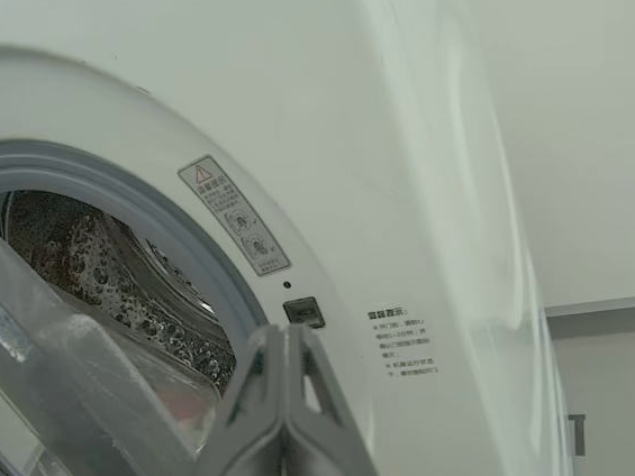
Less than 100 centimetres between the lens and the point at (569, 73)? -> Yes.
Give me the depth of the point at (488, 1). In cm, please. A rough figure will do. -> ~74 centimetres.
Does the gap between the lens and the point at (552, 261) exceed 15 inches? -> Yes.
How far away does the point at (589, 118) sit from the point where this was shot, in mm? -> ~761 millimetres.
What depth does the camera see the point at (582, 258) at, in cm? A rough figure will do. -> ~83 centimetres.
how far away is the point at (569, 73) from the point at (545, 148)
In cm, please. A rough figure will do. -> ~9 centimetres.
